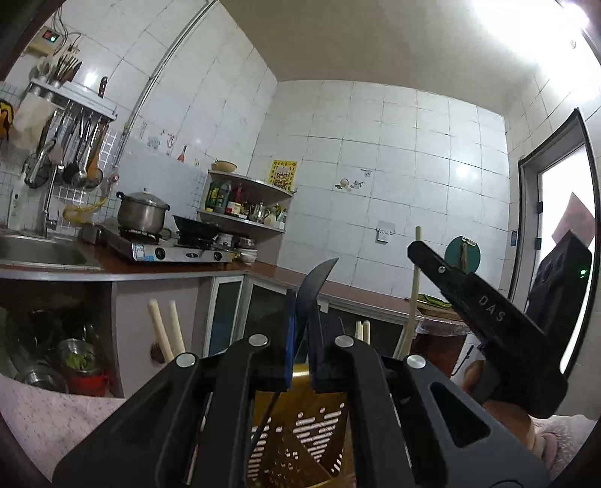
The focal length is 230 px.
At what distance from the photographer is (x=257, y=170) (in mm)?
2167

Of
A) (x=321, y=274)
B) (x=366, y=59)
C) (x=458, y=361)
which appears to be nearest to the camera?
(x=321, y=274)

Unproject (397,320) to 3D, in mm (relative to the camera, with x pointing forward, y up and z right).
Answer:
(1136, -442, 534)

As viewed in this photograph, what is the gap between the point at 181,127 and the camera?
1301mm

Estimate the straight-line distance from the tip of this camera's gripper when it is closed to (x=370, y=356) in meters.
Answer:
0.066

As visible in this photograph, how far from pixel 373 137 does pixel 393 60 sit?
0.798 m

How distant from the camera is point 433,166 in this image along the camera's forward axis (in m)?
1.664

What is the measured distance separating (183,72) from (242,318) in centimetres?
172.9

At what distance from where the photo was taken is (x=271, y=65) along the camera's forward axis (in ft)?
6.364

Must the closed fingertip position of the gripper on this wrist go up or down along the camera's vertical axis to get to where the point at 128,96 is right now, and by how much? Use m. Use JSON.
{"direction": "up", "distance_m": 0.834}

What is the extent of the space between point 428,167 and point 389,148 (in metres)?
0.378

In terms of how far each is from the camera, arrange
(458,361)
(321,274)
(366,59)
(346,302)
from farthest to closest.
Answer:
(366,59), (458,361), (346,302), (321,274)

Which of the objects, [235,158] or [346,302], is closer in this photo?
[346,302]

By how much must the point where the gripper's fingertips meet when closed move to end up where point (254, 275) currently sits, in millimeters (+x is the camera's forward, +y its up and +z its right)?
(1290, -191, -288)

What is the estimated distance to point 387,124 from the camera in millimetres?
1818

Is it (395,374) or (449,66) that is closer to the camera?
(395,374)

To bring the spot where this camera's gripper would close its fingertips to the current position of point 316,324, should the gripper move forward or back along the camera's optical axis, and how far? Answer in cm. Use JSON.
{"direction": "back", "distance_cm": 4.0}

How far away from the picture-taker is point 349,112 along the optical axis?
193.9cm

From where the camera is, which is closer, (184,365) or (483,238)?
(184,365)

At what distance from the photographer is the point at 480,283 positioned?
97 mm

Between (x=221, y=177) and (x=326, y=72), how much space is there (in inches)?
60.08

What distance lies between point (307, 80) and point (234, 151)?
118.4cm

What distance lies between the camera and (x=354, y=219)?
72.52 inches

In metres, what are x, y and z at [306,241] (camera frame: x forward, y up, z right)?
(1.948, -0.019, 0.054)

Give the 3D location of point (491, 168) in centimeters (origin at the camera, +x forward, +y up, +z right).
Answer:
(147.9, 63.4, 170.8)

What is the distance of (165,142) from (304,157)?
122.1cm

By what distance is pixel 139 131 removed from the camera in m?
1.004
